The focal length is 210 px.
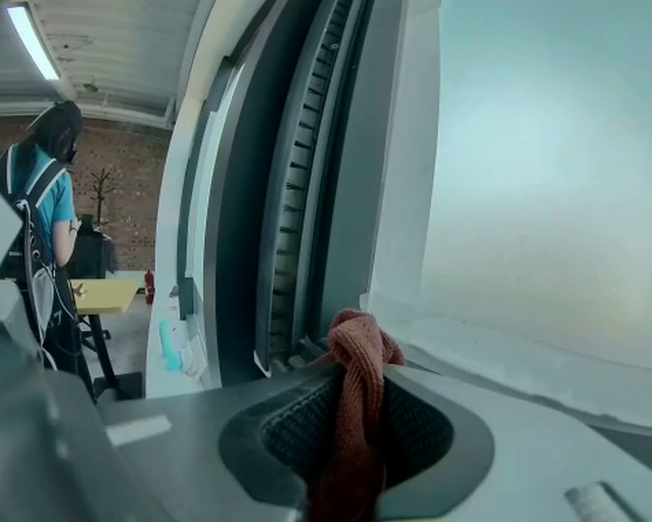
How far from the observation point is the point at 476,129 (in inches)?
4.24

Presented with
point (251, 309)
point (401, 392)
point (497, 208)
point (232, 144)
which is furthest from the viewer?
point (251, 309)

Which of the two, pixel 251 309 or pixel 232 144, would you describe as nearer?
pixel 232 144

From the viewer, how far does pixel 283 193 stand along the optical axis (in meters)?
0.131

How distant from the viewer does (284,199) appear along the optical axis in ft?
0.436

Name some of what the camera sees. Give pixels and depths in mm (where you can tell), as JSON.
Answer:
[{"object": "cloth", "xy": [360, 334], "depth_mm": 96}, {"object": "person", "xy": [47, 182]}]

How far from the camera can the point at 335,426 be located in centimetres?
8.4

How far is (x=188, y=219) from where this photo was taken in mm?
1545

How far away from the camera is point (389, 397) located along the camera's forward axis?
0.253ft

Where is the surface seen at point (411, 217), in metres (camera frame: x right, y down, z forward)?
(0.066, -0.034, 0.151)

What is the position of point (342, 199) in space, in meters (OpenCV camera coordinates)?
(0.011, -0.044, 0.147)

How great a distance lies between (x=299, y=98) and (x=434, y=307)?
0.179 meters

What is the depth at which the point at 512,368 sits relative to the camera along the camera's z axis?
88 mm

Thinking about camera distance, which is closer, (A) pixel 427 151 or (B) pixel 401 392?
(B) pixel 401 392

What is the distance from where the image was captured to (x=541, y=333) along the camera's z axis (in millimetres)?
78

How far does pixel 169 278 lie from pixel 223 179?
107.12 inches
